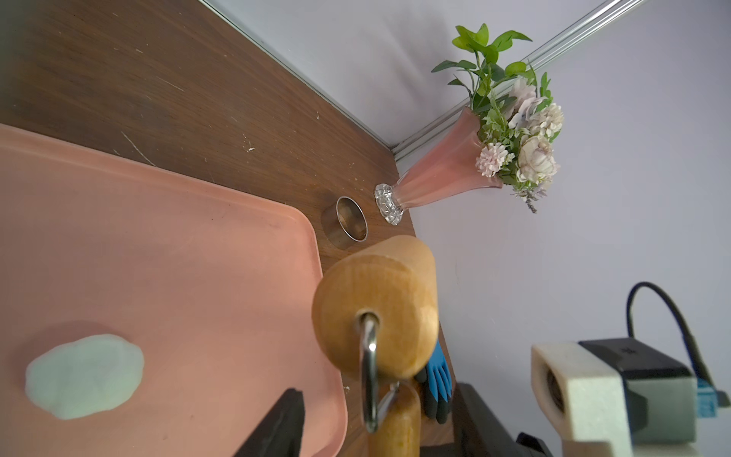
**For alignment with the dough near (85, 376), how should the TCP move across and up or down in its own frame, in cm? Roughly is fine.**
Left: 17 cm / down: 5 cm.

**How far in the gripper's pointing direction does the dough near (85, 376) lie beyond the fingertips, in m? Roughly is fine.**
0.04 m.

